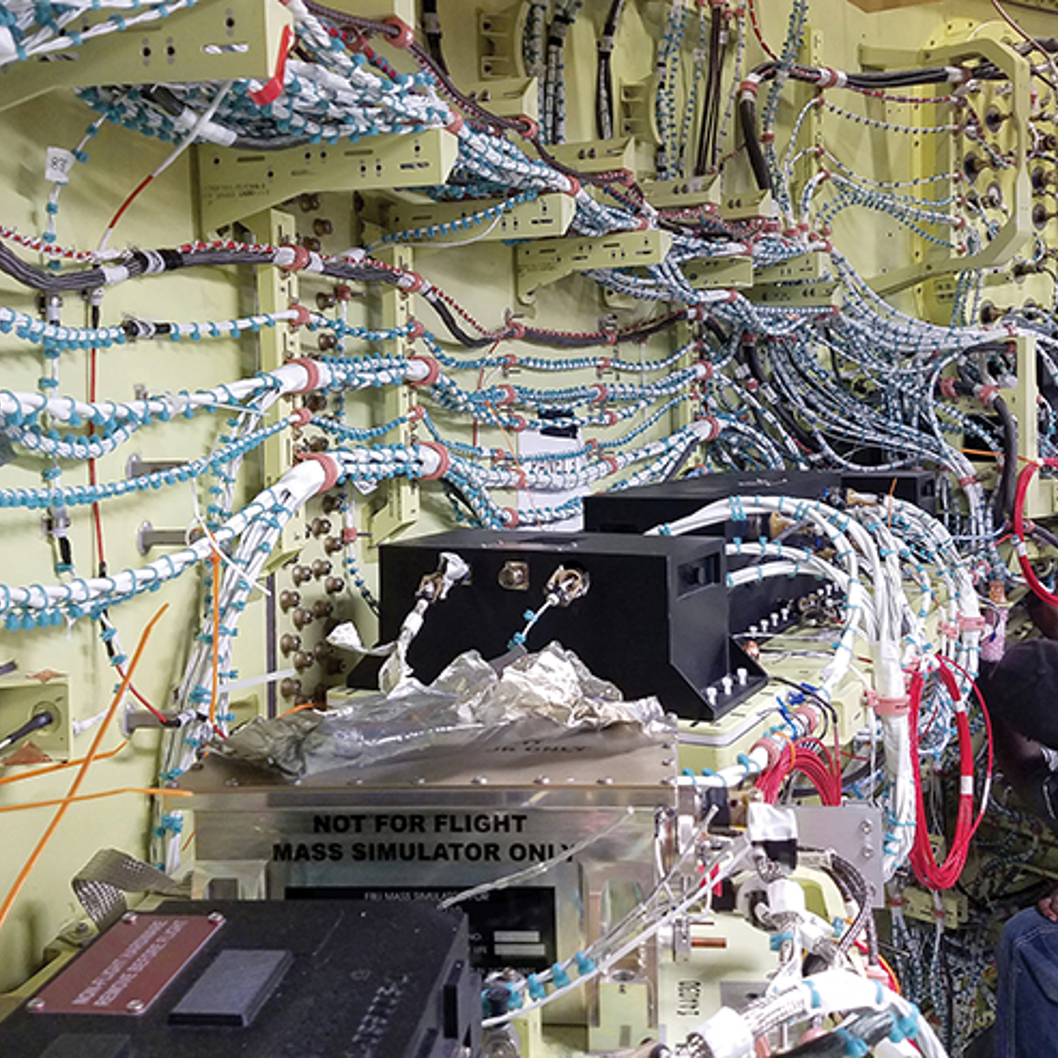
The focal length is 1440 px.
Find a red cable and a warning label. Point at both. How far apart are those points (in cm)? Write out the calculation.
Red cable: pixel (964, 801), depth ≈ 184.1 cm
Warning label: pixel (418, 839), depth ≈ 127.5 cm
Difference in the image plane ≈ 64.7 cm
Depth difference = 184.1 - 127.5 = 56.6 cm
Total distance = √(difference in the image plane² + depth difference²) = √(64.7² + 56.6²) = 86.0 cm
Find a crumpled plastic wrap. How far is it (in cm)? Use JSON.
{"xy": [446, 717], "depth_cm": 137.9}
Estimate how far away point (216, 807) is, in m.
1.291
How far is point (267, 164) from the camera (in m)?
1.771
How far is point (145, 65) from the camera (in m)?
1.353
